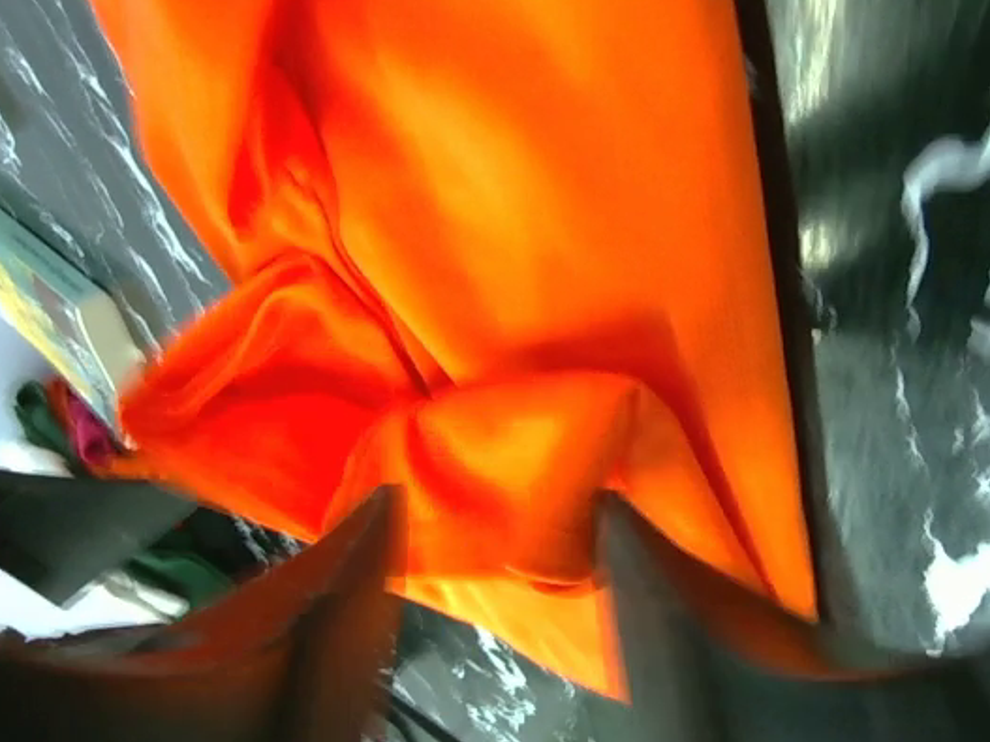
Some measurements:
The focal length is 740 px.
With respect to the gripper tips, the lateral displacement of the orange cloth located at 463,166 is 7mm to the left.
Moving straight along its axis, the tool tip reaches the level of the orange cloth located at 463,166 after 58mm.
